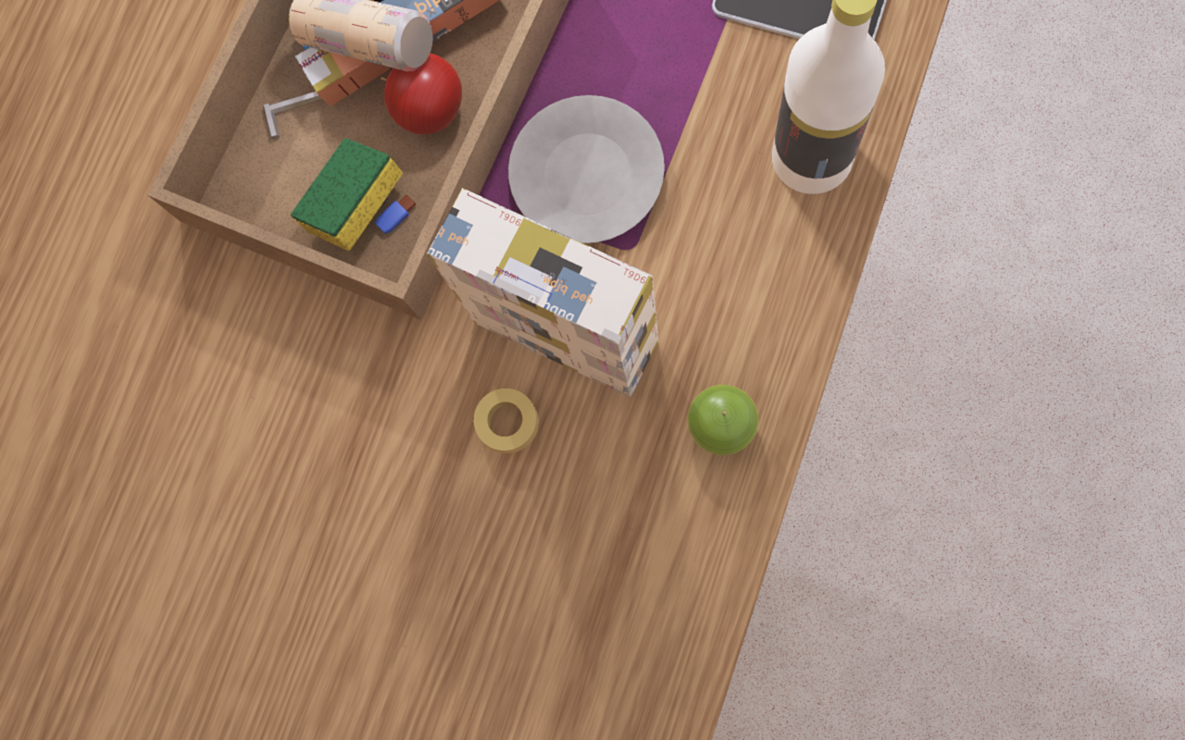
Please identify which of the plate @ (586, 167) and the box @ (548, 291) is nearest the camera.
box
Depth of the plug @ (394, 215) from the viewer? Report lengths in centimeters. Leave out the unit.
116.1
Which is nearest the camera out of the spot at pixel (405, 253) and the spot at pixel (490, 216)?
spot at pixel (490, 216)
